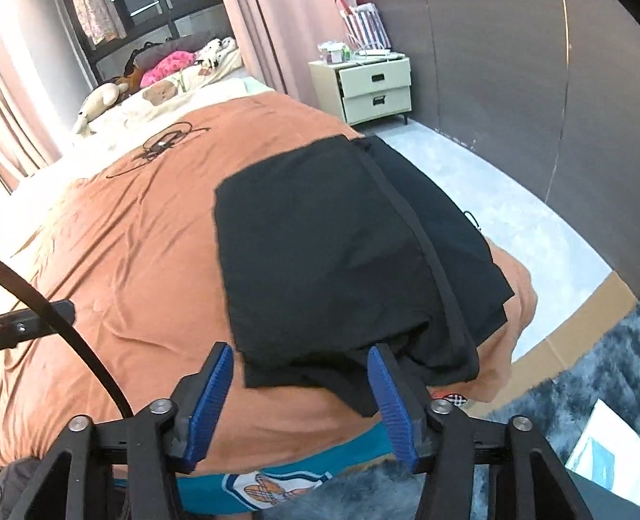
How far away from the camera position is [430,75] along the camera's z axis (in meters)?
1.186

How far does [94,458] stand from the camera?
48 mm

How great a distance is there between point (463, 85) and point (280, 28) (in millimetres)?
1182

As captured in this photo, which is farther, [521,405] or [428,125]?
[428,125]

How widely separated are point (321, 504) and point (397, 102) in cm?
173.8

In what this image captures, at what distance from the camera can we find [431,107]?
1.323 metres

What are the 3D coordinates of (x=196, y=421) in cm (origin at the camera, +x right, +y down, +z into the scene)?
(-3.1, 4.1, 6.6)

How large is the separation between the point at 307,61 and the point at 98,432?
207.7 cm

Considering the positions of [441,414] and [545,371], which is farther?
[545,371]

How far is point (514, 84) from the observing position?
0.772 metres

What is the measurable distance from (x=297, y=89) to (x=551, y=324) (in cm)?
185.2

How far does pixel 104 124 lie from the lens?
1154 mm

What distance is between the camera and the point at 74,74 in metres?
1.273

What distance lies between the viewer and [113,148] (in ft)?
3.302

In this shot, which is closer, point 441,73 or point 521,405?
point 521,405

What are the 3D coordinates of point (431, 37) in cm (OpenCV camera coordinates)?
(50.4, -97.3, 101.6)

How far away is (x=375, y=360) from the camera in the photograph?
10.2cm
